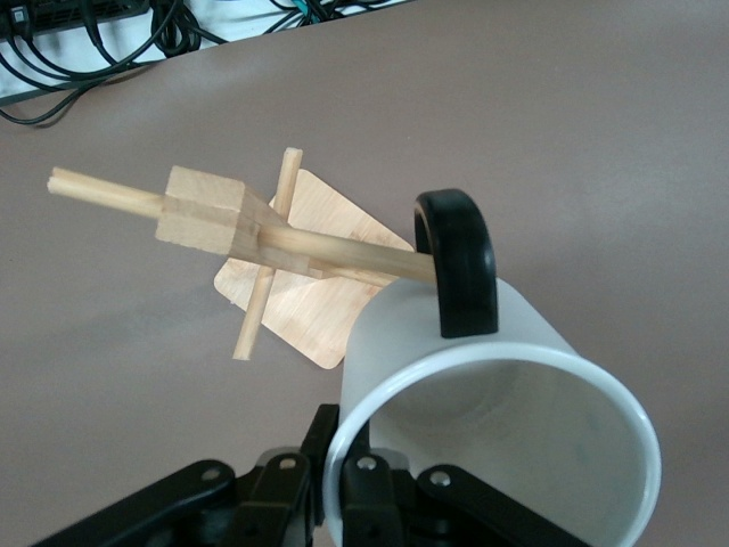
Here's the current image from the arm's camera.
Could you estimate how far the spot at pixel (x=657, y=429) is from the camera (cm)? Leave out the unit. 48.0
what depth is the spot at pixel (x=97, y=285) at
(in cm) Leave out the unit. 47.6
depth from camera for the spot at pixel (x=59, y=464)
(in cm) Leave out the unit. 46.9
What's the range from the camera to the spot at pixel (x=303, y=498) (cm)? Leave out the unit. 10.2
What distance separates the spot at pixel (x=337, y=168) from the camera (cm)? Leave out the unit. 48.3
